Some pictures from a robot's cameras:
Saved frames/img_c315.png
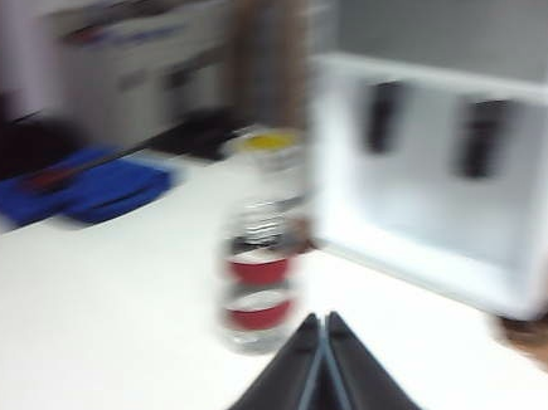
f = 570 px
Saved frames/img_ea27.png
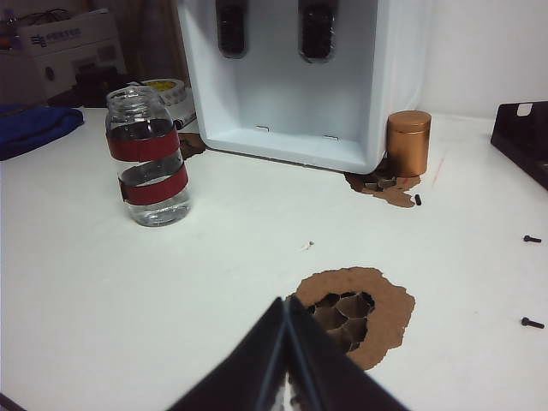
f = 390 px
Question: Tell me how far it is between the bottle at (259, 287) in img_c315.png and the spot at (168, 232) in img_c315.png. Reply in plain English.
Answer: About 266 millimetres, straight-line.

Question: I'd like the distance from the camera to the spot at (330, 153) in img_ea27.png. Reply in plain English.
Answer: The depth is 480 millimetres.

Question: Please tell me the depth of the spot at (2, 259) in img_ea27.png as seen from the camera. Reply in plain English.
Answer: Roughly 373 millimetres from the viewpoint.

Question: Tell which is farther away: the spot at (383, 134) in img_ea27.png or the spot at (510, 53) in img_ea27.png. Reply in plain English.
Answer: The spot at (510, 53) in img_ea27.png is farther.

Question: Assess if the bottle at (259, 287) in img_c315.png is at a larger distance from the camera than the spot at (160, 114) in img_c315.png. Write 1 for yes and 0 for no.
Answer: 0

